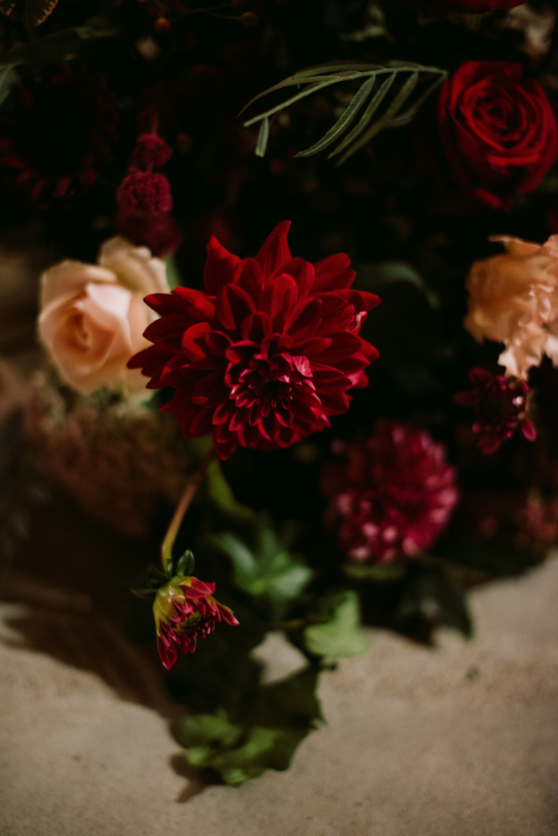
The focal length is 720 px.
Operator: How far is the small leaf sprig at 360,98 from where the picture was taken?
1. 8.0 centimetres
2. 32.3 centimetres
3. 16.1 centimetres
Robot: 2. 32.3 centimetres
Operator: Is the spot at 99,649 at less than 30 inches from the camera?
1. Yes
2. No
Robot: 1. Yes
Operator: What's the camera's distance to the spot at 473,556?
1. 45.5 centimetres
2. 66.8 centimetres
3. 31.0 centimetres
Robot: 1. 45.5 centimetres
